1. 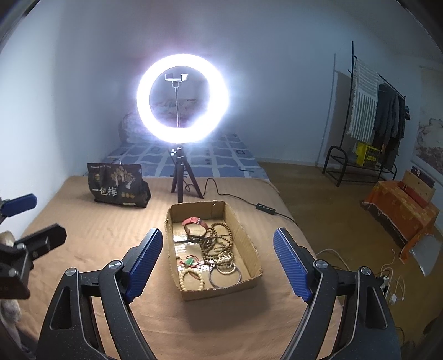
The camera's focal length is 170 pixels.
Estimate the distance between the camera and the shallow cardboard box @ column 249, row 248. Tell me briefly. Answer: 36 cm, roughly.
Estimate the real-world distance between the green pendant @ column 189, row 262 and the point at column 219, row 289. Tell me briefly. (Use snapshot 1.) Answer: It's about 12 cm.
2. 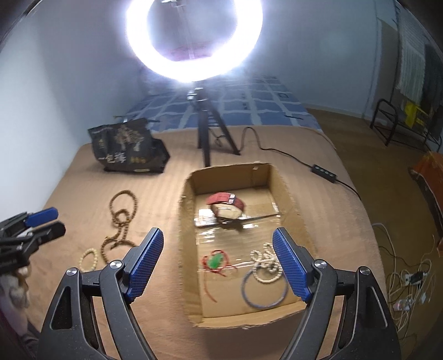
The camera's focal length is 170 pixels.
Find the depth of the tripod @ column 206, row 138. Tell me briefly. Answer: That's 36 cm.
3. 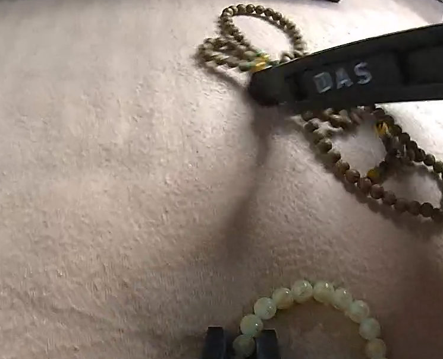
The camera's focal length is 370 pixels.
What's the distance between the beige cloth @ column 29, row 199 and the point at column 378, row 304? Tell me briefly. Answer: Close to 14 cm.
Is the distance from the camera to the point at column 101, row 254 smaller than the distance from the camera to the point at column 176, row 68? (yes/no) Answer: yes
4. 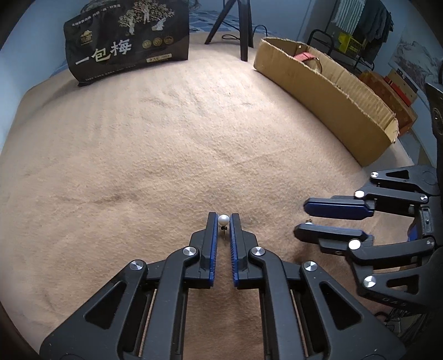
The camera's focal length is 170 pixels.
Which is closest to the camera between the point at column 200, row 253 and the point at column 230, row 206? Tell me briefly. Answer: That's the point at column 200, row 253.
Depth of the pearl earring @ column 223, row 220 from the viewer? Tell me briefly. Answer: It's about 12 cm away.
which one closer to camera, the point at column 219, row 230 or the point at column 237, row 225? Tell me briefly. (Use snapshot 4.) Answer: The point at column 237, row 225, it seems.
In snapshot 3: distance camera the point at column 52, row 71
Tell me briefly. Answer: Close to 18 cm.
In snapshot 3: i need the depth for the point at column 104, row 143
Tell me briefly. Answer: That's 15 cm.
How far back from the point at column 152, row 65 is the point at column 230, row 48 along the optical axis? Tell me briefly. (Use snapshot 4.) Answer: The point at column 230, row 48 sits 8 cm further back.
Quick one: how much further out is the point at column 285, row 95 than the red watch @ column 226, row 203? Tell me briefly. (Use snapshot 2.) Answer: The point at column 285, row 95 sits 58 cm further back.
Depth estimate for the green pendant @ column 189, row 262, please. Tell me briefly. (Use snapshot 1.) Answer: 36 cm from the camera.
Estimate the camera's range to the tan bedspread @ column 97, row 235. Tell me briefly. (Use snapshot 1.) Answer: It's 39 cm away.
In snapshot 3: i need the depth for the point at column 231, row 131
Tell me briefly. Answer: Roughly 17 cm.
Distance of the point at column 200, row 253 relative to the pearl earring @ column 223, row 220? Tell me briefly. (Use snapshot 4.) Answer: It comes to 5 cm.
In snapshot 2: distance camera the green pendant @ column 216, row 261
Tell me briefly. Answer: I'd say 25 cm.
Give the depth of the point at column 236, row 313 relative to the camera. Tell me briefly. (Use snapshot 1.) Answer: I'd estimate 26 cm.
